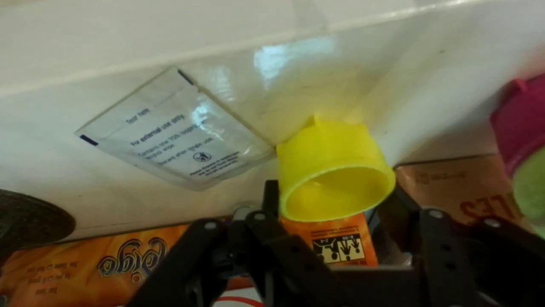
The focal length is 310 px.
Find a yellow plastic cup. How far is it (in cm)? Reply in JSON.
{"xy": [347, 176], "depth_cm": 16.4}
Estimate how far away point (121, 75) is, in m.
0.12
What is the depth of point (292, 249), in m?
0.10
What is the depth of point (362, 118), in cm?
15.0
